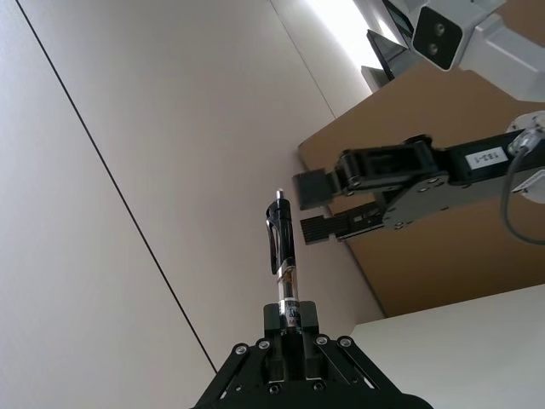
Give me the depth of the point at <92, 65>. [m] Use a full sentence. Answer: In camera coordinates, the point at <92, 65> has a depth of 0.595 m.
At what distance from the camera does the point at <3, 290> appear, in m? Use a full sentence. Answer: The range from the camera to the point at <3, 290> is 0.391 m.
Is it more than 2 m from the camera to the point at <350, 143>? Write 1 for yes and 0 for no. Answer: 0
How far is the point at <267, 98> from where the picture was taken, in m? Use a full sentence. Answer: Seen from the camera, the point at <267, 98> lies at a depth of 0.988 m.
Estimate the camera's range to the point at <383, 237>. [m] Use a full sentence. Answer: The point at <383, 237> has a depth from the camera of 0.930 m.
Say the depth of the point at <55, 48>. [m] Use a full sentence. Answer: The image puts the point at <55, 48> at a depth of 0.554 m.
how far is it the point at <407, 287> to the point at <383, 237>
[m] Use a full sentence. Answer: A string stretched from the point at <407, 287> to the point at <383, 237> would measure 0.156 m.
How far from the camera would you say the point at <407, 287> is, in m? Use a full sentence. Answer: The point at <407, 287> appears at a camera distance of 0.932 m.
